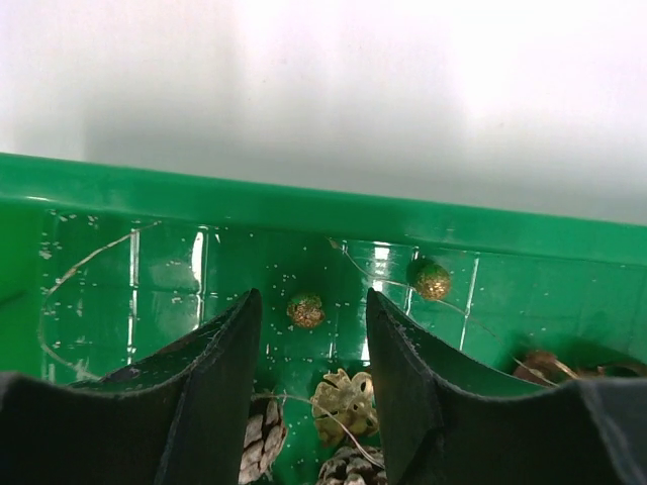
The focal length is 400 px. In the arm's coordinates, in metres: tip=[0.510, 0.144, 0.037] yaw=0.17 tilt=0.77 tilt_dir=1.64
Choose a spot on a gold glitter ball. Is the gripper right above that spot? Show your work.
Gold glitter ball: pixel (306, 313)
Going straight down, the gripper lands at: (312, 296)
Gap right in the image ≈ -0.002 m
Gap up in the image ≈ -0.006 m
Image right, in the arm's axes = (cos(yaw), sin(yaw)) = (cos(0.17), sin(0.17)) = (0.986, 0.169)
Image up, in the arm's axes = (-sin(yaw), cos(yaw)) = (-0.169, 0.986)
Move = gap right × image right + gap up × image up = -0.002 × (0.986, 0.169) + (-0.006) × (-0.169, 0.986) = (-0.001, -0.006) m
Target = tip + move = (0.510, 0.144) + (-0.001, -0.006) = (0.509, 0.138) m
Distance to move = √((-0.001)² + (-0.006)²) = 0.006 m
Lined up (within 0.02 m)? 0.006 < 0.02, so yes
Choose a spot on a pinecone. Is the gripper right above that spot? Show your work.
Pinecone: pixel (349, 467)
Going straight down, the gripper lands at: (312, 296)
Gap right in the image ≈ 0.015 m
Gap up in the image ≈ -0.068 m
Image right, in the arm's axes = (cos(yaw), sin(yaw)) = (cos(0.17), sin(0.17)) = (0.986, 0.169)
Image up, in the arm's axes = (-sin(yaw), cos(yaw)) = (-0.169, 0.986)
Move = gap right × image right + gap up × image up = 0.015 × (0.986, 0.169) + (-0.068) × (-0.169, 0.986) = (0.026, -0.065) m
Target = tip + move = (0.510, 0.144) + (0.026, -0.065) = (0.536, 0.079) m
Distance to move = √(0.026² + (-0.065)²) = 0.070 m
Lined up (within 0.02 m)? 0.070 ≥ 0.02, so no
